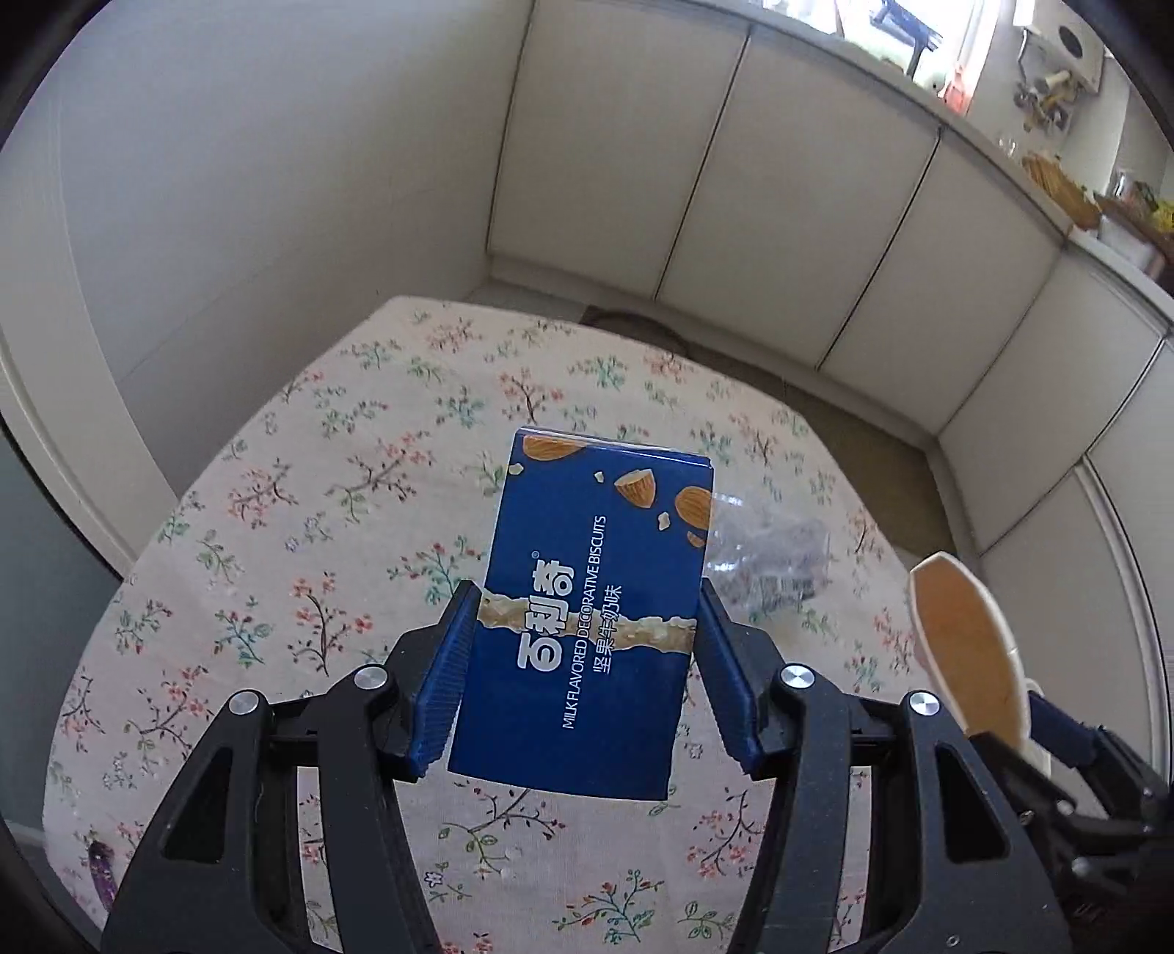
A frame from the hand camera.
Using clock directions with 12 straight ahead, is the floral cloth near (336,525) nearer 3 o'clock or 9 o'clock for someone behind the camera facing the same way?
9 o'clock

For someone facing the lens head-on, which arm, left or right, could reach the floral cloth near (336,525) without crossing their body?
right

